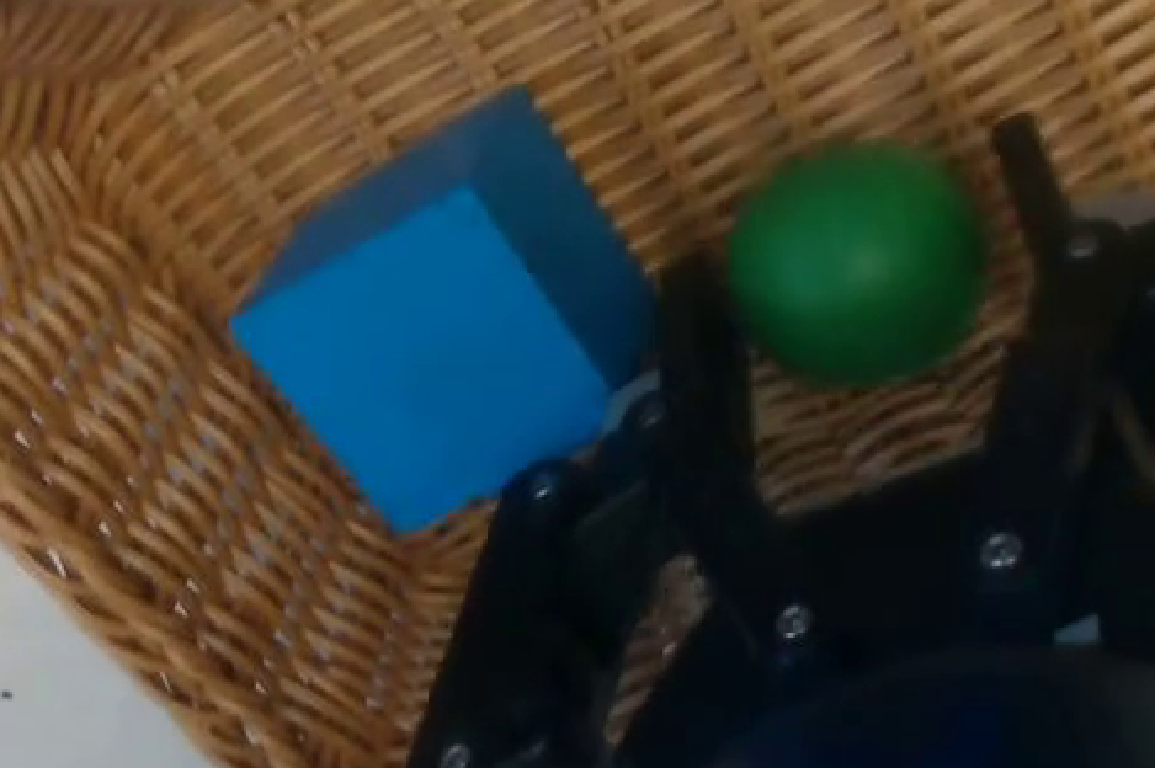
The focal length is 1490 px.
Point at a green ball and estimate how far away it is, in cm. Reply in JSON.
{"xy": [858, 252], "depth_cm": 23.3}
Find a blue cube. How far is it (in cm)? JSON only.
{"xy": [451, 318], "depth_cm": 23.8}
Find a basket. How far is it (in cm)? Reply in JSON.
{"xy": [168, 38], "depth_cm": 27.3}
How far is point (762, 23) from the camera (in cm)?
26.8
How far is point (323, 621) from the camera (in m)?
0.314
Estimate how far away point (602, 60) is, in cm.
27.2
